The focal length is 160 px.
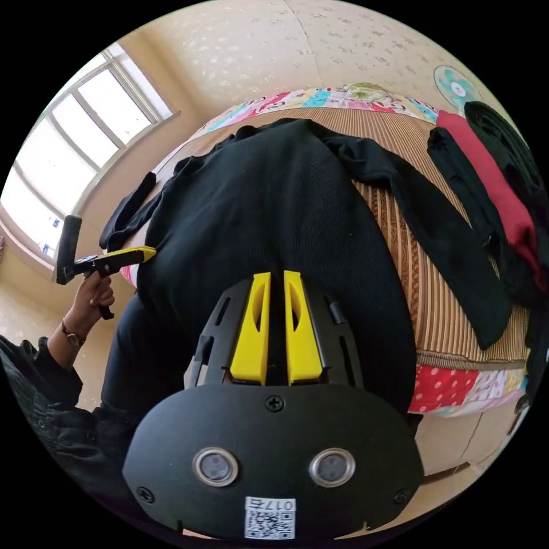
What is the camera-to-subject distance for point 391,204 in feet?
0.514

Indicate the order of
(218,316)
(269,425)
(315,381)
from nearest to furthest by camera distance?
1. (269,425)
2. (315,381)
3. (218,316)

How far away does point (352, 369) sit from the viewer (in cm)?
6.0

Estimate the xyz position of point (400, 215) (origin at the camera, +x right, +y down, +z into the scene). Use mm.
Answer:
(152, -77, 147)

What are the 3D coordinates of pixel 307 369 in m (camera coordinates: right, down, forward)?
(0.015, 0.038, 0.062)

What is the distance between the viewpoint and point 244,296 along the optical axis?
98 mm

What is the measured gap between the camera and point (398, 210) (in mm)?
151

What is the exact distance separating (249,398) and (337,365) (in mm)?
40

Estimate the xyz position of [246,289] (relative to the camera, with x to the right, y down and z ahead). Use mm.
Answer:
(-17, 6, 103)

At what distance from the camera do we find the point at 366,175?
171 mm

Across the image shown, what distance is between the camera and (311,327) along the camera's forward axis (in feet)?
0.259

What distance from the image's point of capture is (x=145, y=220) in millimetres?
391

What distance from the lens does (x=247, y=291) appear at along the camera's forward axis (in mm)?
101

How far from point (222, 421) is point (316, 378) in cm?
4.1

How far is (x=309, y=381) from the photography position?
0.059m

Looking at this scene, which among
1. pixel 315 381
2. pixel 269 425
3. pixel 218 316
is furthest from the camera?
pixel 218 316

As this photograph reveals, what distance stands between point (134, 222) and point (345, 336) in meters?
0.674

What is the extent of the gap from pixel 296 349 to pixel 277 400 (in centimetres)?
2.6

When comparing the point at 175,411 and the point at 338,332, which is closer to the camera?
the point at 175,411

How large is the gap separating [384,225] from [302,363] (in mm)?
172

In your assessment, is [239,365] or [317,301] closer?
[239,365]

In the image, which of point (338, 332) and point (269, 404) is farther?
point (338, 332)
